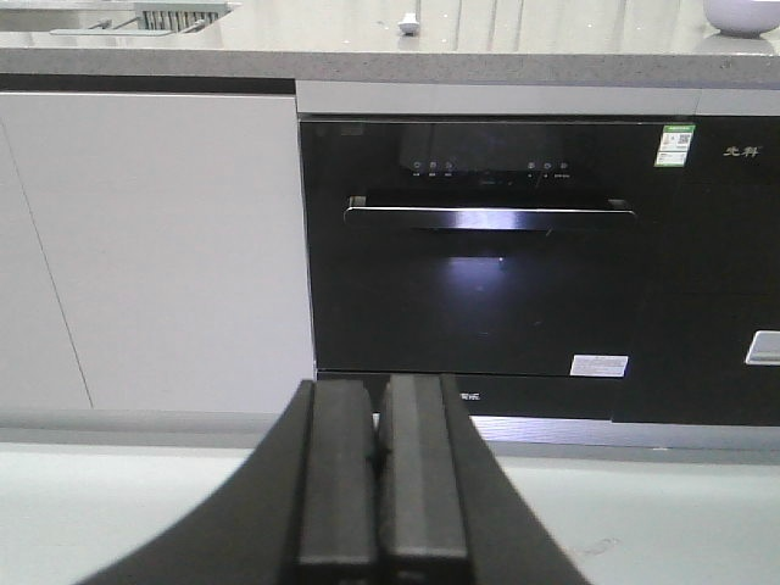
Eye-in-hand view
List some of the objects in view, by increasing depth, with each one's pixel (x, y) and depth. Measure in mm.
white cabinet: [171, 227], 986 mm
black built-in oven: [602, 268], 993 mm
white cabinet: [38, 360], 1143 mm

